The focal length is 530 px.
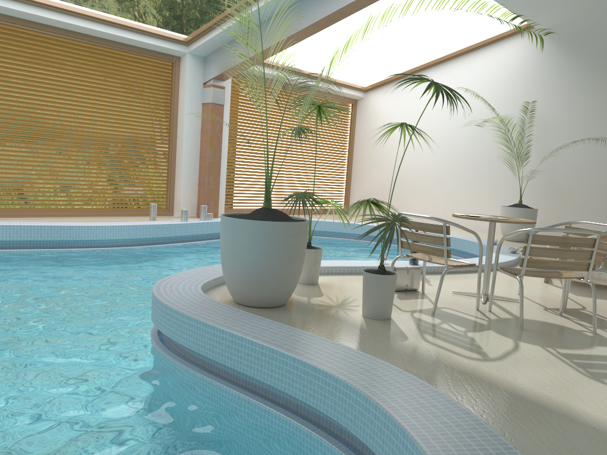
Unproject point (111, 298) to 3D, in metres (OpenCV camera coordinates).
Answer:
(-1.74, 0.64, 4.78)

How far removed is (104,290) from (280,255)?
227cm

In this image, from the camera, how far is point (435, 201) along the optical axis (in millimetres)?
12201

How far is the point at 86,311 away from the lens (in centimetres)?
430

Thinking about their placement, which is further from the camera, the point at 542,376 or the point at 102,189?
the point at 102,189

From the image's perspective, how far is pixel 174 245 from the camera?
8.18 meters

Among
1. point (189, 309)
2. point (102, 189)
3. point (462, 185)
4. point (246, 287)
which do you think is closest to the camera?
point (189, 309)

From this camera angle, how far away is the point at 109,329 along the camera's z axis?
389cm

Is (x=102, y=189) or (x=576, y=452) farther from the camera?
(x=102, y=189)

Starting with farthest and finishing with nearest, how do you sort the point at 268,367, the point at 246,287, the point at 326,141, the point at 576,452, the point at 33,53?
the point at 326,141 > the point at 33,53 > the point at 246,287 > the point at 268,367 > the point at 576,452

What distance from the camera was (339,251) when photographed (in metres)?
8.79

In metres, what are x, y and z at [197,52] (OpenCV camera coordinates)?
(-1.97, -3.24, 9.73)

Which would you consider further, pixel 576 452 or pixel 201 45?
pixel 201 45

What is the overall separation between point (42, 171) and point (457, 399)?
26.6 ft

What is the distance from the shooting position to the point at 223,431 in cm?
250

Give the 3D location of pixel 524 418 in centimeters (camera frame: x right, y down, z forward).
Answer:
(96, 83, 227)

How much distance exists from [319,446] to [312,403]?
0.20 m

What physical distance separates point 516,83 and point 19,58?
30.1 feet

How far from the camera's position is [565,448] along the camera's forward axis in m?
2.04

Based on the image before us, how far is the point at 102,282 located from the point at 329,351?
344 cm

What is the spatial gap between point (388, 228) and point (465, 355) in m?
0.90

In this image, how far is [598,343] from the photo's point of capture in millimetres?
3505

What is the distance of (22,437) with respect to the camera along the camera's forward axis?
2321 millimetres
